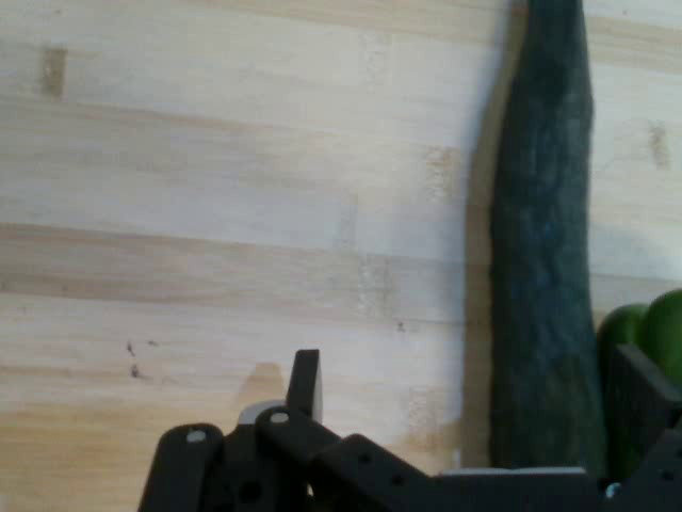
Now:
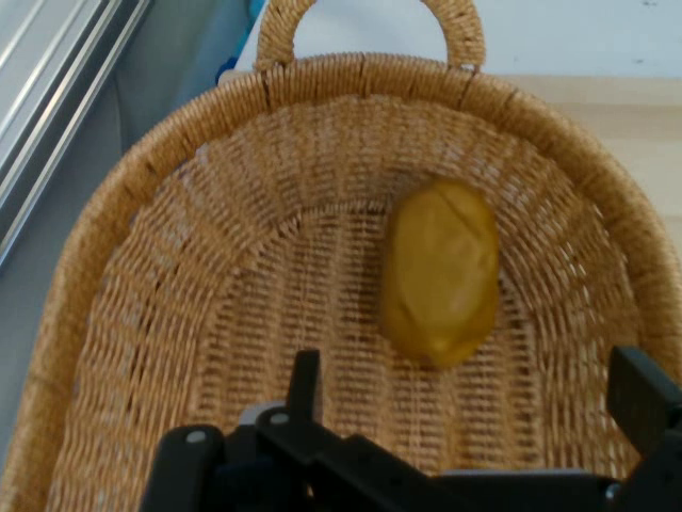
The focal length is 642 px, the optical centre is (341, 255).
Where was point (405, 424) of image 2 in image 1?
out of view
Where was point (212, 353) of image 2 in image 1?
out of view
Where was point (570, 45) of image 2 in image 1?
out of view
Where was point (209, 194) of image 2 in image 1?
out of view
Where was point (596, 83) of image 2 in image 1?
out of view
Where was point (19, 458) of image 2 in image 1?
out of view
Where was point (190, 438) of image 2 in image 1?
on the gripper
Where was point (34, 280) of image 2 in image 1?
out of view
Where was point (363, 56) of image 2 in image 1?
out of view
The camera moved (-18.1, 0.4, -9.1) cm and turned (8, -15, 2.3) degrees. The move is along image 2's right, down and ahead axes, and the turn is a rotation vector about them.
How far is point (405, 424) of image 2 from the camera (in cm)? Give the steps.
Same point in image 1: out of view, so can't triangulate
Estimated depth ≈ 30.8 cm
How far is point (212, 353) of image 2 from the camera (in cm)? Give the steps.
Same point in image 1: out of view, so can't triangulate
Estimated depth ≈ 32.7 cm
